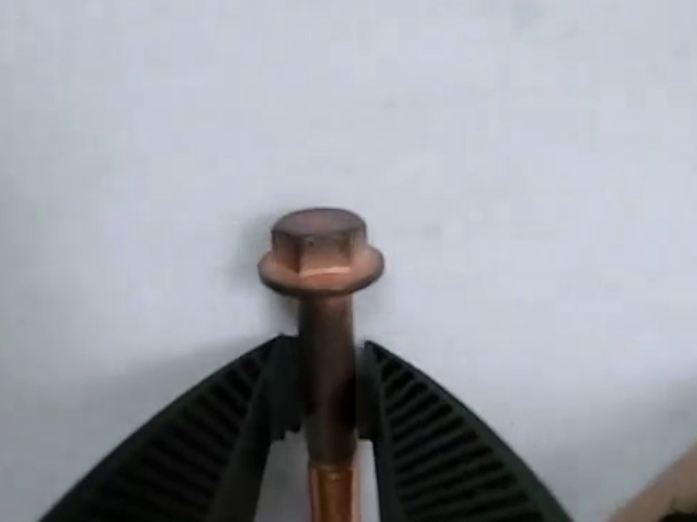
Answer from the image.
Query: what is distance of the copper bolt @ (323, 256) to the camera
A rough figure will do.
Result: 4 inches
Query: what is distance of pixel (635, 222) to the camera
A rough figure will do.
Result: 5 inches
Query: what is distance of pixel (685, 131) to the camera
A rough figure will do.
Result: 5 inches
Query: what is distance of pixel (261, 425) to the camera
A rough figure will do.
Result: 4 inches
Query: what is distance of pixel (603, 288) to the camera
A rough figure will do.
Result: 5 inches
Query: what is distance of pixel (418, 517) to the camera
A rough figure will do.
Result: 3 inches
